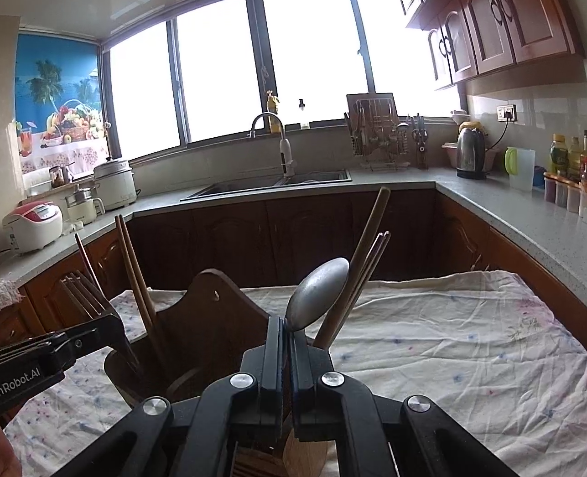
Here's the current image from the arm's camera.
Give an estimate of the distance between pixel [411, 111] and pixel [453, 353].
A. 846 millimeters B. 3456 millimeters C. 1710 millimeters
C. 1710 millimeters
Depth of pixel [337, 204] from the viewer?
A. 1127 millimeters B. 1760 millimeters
A. 1127 millimeters
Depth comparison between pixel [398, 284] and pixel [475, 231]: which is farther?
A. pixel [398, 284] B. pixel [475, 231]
B. pixel [475, 231]
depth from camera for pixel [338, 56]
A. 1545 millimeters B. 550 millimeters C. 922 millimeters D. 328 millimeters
A. 1545 millimeters
